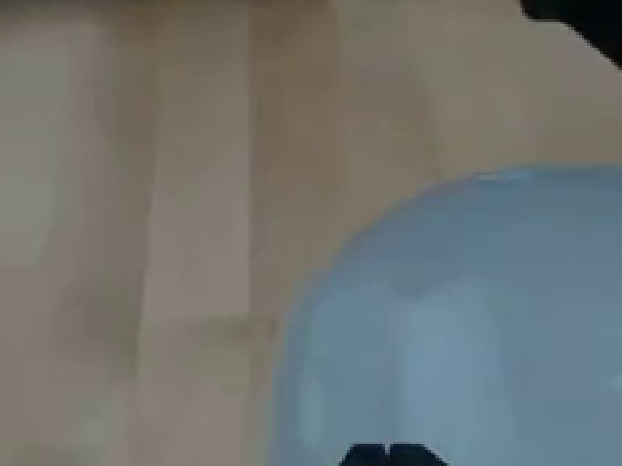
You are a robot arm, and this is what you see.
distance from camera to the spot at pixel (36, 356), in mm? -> Maybe 333 millimetres.
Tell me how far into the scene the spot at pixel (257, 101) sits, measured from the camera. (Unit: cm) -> It's 42.2 centimetres away.
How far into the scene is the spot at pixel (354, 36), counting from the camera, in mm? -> It's 449 millimetres away.
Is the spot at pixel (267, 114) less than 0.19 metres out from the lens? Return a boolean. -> False
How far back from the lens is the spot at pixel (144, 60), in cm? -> It's roughly 44.6 centimetres from the lens.
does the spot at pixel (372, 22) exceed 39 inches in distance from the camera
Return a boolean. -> False
